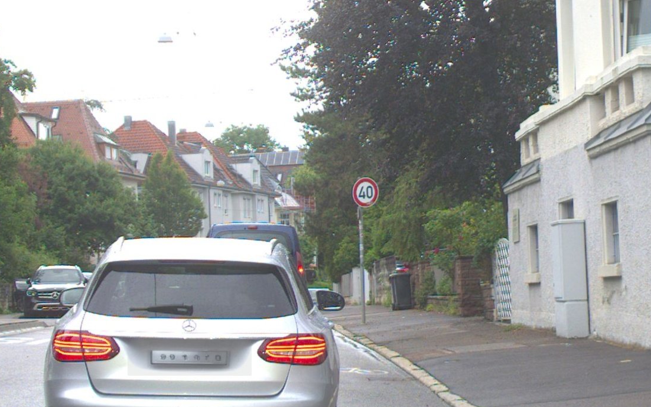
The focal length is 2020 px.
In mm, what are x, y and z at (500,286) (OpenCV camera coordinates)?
(3463, 1625, 39906)

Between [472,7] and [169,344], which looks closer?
[169,344]

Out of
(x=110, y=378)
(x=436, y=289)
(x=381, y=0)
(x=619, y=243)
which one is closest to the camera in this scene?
(x=110, y=378)

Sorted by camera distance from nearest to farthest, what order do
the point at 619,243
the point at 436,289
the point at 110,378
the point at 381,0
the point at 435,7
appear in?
the point at 110,378 < the point at 619,243 < the point at 381,0 < the point at 435,7 < the point at 436,289

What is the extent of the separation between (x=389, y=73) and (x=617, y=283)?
36.2 feet

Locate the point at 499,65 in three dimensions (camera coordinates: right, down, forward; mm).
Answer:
(2866, -2261, 33342)

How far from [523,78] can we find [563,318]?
6381 millimetres

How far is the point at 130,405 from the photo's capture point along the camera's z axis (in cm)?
1116

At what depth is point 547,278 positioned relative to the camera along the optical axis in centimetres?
2915

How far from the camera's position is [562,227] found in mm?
28063

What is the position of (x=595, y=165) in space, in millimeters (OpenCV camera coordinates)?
(3341, -464, 24990)

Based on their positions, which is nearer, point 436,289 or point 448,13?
point 448,13

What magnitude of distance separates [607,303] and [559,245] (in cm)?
396

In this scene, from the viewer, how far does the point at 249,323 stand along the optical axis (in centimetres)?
1127

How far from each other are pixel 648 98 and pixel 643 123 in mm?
283

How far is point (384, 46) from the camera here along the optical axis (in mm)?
33956

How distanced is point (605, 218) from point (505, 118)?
8.78 meters

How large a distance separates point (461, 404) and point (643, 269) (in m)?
4.98

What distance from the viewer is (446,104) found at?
34.6 m

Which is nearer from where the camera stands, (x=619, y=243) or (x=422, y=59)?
(x=619, y=243)

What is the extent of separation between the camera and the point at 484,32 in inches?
1273

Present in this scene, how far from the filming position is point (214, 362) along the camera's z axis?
11.3 m

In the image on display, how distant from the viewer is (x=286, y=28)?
33529 mm
